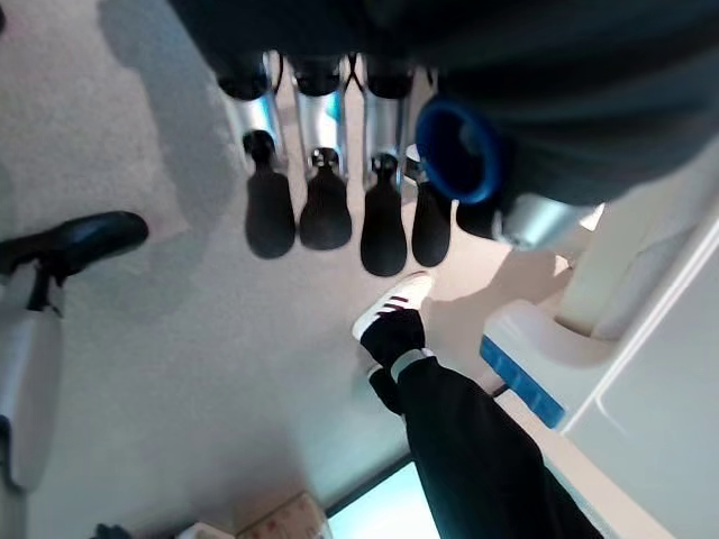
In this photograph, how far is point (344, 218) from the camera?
12.2cm

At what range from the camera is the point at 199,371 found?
77.2 centimetres

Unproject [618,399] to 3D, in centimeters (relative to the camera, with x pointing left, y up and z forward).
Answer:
(-23.6, -10.3, 32.3)

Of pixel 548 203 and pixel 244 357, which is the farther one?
pixel 244 357

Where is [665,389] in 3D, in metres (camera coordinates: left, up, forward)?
(-0.247, -0.083, 0.284)

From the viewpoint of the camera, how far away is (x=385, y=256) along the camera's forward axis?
0.122 meters

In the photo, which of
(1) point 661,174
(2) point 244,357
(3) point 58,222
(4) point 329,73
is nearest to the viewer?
(1) point 661,174

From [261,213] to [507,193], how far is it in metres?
0.072

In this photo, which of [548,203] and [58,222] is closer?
[548,203]

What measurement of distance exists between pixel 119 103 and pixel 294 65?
501 millimetres

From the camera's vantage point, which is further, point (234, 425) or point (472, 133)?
point (234, 425)

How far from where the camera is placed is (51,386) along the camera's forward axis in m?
0.292

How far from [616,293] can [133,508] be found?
1169 mm

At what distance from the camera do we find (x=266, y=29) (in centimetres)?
7.1

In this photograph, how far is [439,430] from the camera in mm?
665

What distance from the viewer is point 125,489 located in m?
0.853

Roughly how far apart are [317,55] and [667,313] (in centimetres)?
31.3

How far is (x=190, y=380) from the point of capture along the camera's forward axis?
77.3cm

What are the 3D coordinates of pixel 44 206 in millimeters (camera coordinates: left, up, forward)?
(436, 113, 476)

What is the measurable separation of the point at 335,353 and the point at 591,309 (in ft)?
2.442

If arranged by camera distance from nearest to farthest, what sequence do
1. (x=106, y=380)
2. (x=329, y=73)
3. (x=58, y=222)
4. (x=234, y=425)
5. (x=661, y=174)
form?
(x=661, y=174) → (x=329, y=73) → (x=58, y=222) → (x=106, y=380) → (x=234, y=425)

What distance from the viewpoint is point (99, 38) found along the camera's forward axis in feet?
1.368

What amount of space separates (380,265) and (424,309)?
926 mm
